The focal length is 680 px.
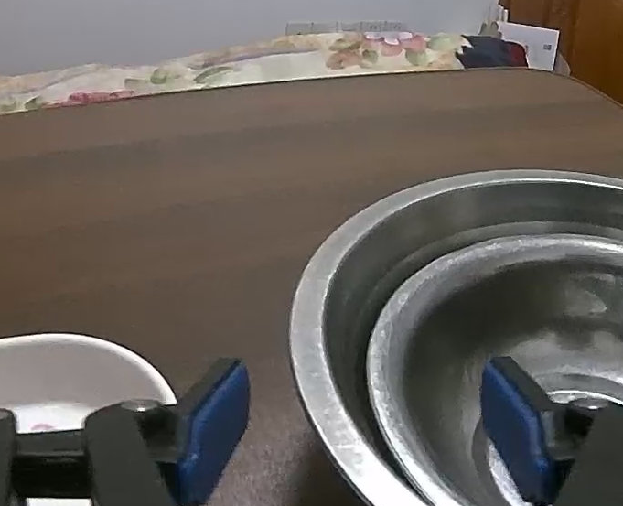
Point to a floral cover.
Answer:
(146, 80)

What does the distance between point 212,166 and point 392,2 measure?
1980 mm

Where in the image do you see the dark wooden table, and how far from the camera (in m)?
[45, 204], 0.328 m

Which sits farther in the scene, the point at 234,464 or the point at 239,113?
the point at 239,113

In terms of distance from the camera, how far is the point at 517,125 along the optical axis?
0.424 metres

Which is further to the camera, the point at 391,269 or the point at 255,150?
the point at 255,150

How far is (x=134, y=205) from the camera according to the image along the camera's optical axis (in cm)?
32.7

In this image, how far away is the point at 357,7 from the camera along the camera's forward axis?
2135 millimetres

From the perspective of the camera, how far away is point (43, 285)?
27.1 centimetres

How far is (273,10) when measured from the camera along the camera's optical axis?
6.787ft

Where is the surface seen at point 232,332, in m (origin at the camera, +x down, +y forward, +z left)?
(0.029, 0.250, 0.029)

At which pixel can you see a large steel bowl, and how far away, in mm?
(357, 241), 192 mm

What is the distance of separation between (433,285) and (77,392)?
11.5 cm

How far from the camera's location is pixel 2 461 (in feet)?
0.280

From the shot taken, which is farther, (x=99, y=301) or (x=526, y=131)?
(x=526, y=131)

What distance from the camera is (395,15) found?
85.80 inches

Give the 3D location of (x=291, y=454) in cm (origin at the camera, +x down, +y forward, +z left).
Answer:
(6.1, 20.1, 0.7)

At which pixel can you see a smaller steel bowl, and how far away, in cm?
[549, 314], 21.9 cm

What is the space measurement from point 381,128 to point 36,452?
0.348 metres

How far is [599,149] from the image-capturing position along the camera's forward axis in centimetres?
39.7

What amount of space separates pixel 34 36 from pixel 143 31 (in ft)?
1.131
